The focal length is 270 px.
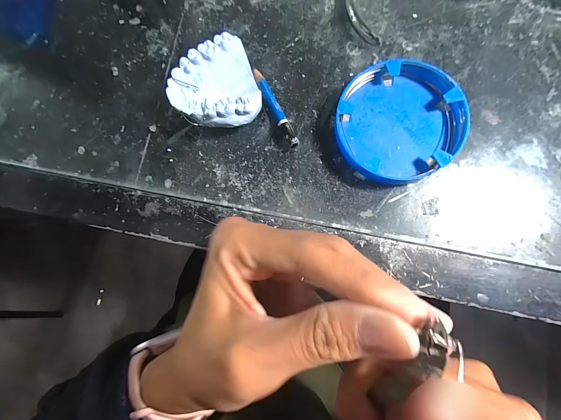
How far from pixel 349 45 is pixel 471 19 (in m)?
0.088

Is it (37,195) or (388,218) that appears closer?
(388,218)

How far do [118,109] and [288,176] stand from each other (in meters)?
0.142

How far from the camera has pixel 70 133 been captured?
8.14 inches

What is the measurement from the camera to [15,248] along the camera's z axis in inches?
42.78

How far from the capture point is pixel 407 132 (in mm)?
181

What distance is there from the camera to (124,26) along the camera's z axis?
8.58 inches

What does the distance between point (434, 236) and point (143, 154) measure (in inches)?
8.42

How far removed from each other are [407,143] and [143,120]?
19.3 centimetres

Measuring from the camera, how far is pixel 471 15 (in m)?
0.192

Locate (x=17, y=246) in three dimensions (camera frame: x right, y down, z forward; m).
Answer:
(-1.067, 0.147, 1.092)

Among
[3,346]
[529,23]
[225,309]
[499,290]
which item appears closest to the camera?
[225,309]

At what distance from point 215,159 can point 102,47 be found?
13.6 cm

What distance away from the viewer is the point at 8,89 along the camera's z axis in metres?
0.220

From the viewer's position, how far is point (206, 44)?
7.06 inches

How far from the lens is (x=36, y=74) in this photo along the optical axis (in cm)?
22.0

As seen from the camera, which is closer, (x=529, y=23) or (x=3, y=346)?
(x=529, y=23)

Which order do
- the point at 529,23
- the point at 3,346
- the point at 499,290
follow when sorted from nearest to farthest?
the point at 499,290 → the point at 529,23 → the point at 3,346

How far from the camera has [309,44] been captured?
7.90 inches

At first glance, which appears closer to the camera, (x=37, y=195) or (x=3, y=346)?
(x=37, y=195)

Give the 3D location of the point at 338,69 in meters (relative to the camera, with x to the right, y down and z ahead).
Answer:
(0.042, -0.102, 0.195)

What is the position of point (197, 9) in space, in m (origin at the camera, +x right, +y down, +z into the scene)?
(-0.066, -0.159, 0.213)

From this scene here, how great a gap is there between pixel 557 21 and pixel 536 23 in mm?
14
